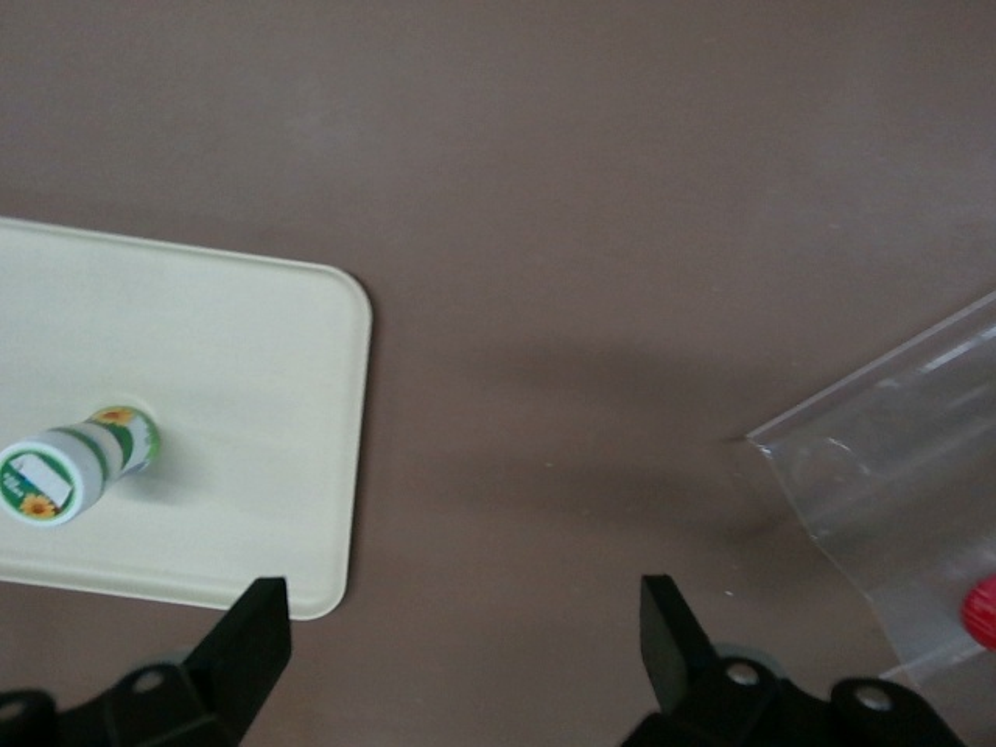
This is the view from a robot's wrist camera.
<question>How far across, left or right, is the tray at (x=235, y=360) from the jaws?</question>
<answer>18cm to the left</answer>
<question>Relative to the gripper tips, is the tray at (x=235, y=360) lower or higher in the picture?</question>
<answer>Higher</answer>
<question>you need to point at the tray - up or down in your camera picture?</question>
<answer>Up</answer>
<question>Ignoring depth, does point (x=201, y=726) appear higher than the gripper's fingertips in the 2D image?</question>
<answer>No</answer>
